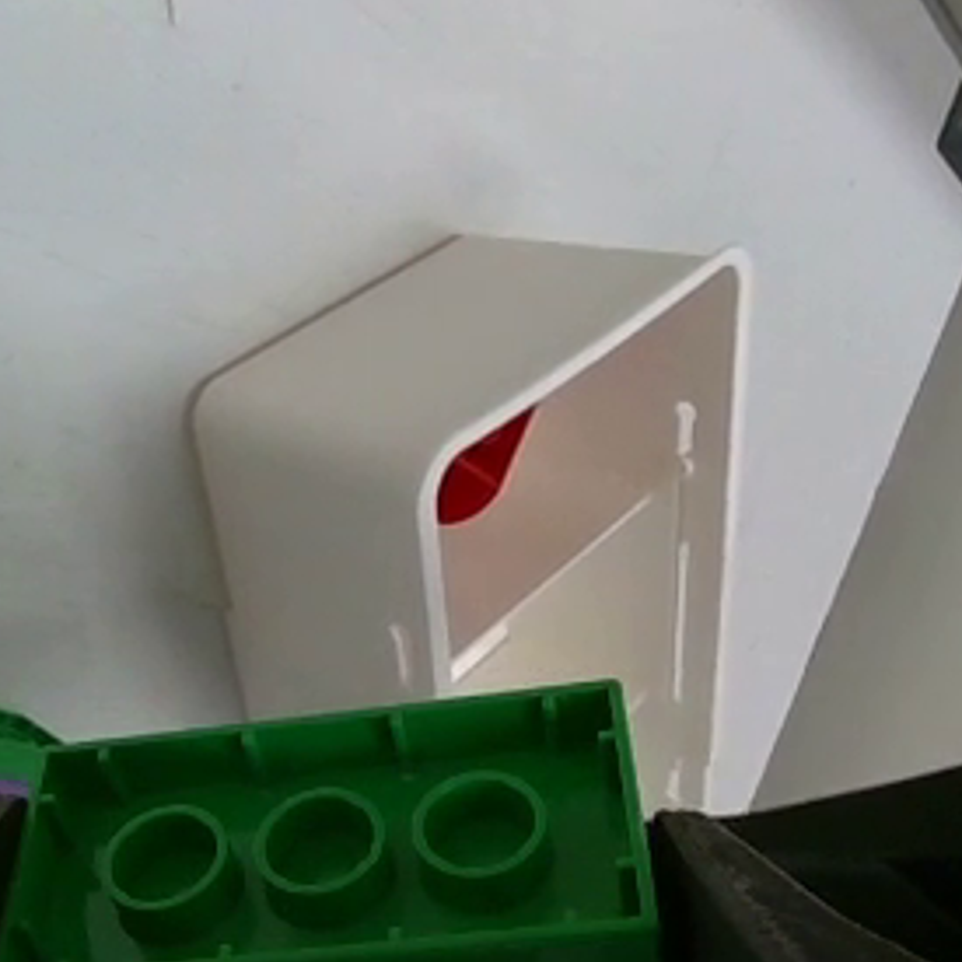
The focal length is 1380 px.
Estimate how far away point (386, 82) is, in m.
0.380
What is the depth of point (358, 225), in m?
0.393
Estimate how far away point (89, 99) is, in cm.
31.2
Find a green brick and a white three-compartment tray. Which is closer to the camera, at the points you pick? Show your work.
Green brick: at (425, 851), depth ≈ 12.9 cm
White three-compartment tray: at (330, 390), depth ≈ 34.6 cm
Depths: 12.9 < 34.6
Answer: green brick
